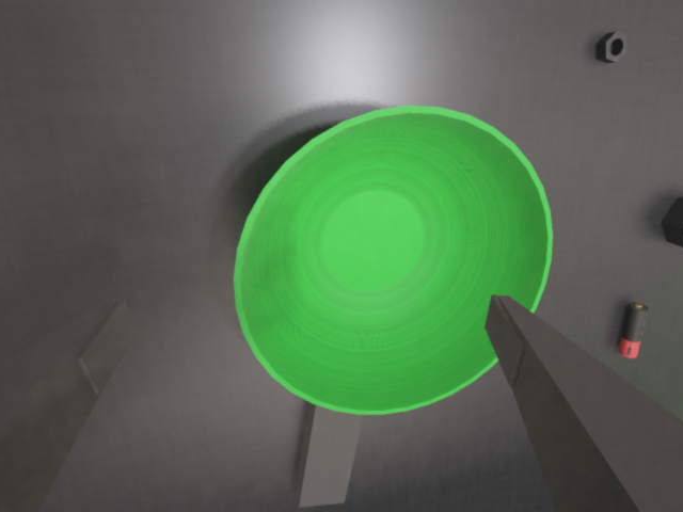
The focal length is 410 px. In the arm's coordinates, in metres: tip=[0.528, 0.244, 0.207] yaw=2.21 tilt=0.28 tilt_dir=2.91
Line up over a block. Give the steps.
Block: at (327, 456)
Going straight down, the gripper lands at: (281, 200)
Error right in the picture ≈ 0.022 m
Error up in the picture ≈ -0.202 m
Picture right, in the arm's axes = (cos(yaw), sin(yaw)) = (cos(2.21), sin(2.21)) = (-0.597, 0.803)
Picture up, in the arm's axes = (-sin(yaw), cos(yaw)) = (-0.803, -0.597)
Move = error right * picture right + error up * picture up = 0.022 * (-0.597, 0.803) + (-0.202) * (-0.803, -0.597) = (0.149, 0.138) m
Goal = tip + move = (0.528, 0.244) + (0.149, 0.138) = (0.677, 0.382) m
Length of the move = sqrt(0.149^2 + 0.138^2) = 0.203 m
Lined up to begin with (within 0.02 m)? 0.203 >= 0.02, so no
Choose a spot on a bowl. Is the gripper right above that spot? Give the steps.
Bowl: at (390, 258)
Going straight down, the gripper lands at: (281, 200)
Error right in the picture ≈ 0.073 m
Error up in the picture ≈ -0.052 m
Picture right, in the arm's axes = (cos(yaw), sin(yaw)) = (cos(2.21), sin(2.21)) = (-0.597, 0.803)
Picture up, in the arm's axes = (-sin(yaw), cos(yaw)) = (-0.803, -0.597)
Move = error right * picture right + error up * picture up = 0.073 * (-0.597, 0.803) + (-0.052) * (-0.803, -0.597) = (-0.002, 0.090) m
Goal = tip + move = (0.528, 0.244) + (-0.002, 0.090) = (0.526, 0.334) m
Length of the move = sqrt((-0.002)^2 + 0.090^2) = 0.090 m
Lined up (within 0.02 m)? 0.090 >= 0.02, so no
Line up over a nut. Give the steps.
Nut: at (617, 47)
Going straight down, the gripper lands at: (281, 200)
Error right in the picture ≈ 0.226 m
Error up in the picture ≈ 0.084 m
Picture right, in the arm's axes = (cos(yaw), sin(yaw)) = (cos(2.21), sin(2.21)) = (-0.597, 0.803)
Picture up, in the arm's axes = (-sin(yaw), cos(yaw)) = (-0.803, -0.597)
Move = error right * picture right + error up * picture up = 0.226 * (-0.597, 0.803) + 0.084 * (-0.803, -0.597) = (-0.202, 0.131) m
Goal = tip + move = (0.528, 0.244) + (-0.202, 0.131) = (0.326, 0.375) m
Length of the move = sqrt((-0.202)^2 + 0.131^2) = 0.241 m
Lined up to begin with (within 0.02 m)? 0.241 >= 0.02, so no
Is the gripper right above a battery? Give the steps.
Battery: at (633, 330)
Going straight down, the gripper lands at: (281, 200)
Error right in the picture ≈ 0.299 m
Error up in the picture ≈ -0.138 m
Picture right, in the arm's axes = (cos(yaw), sin(yaw)) = (cos(2.21), sin(2.21)) = (-0.597, 0.803)
Picture up, in the arm's axes = (-sin(yaw), cos(yaw)) = (-0.803, -0.597)
Move = error right * picture right + error up * picture up = 0.299 * (-0.597, 0.803) + (-0.138) * (-0.803, -0.597) = (-0.068, 0.322) m
Goal = tip + move = (0.528, 0.244) + (-0.068, 0.322) = (0.460, 0.566) m
Length of the move = sqrt((-0.068)^2 + 0.322^2) = 0.329 m
Lined up (within 0.02 m)? 0.329 >= 0.02, so no
